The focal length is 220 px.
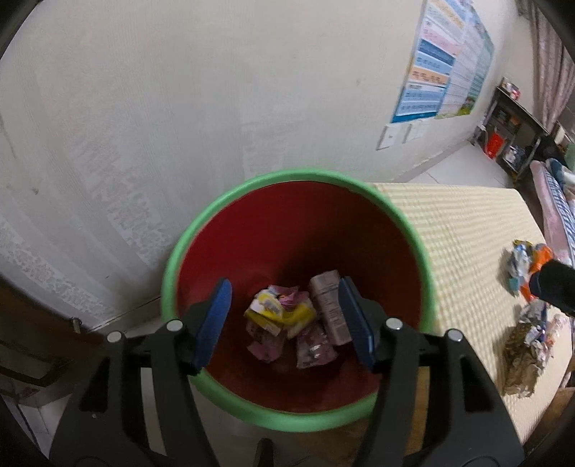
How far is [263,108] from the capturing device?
318 millimetres

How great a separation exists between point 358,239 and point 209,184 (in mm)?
265

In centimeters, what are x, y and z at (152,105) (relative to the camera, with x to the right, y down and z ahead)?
(-17.1, -15.5, 21.3)

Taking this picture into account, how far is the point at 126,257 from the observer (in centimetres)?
36.3

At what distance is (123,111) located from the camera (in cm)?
19.4

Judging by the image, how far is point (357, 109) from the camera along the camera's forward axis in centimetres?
43.6

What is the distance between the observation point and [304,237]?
304mm

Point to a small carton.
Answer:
(329, 305)

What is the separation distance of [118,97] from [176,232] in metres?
0.285

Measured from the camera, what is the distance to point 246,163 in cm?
38.7

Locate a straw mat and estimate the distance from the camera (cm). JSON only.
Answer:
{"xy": [467, 230], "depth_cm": 25.3}

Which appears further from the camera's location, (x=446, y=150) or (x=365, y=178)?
(x=446, y=150)

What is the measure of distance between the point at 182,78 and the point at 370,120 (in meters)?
0.456

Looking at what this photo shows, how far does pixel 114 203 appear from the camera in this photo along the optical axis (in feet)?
0.897

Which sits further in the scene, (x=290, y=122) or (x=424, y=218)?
(x=290, y=122)

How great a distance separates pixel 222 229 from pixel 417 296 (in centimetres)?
21.5

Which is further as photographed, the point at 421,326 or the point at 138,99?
the point at 138,99

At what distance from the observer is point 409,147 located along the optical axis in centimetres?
76.0

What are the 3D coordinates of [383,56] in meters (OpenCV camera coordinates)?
(0.213, -0.370, 0.338)
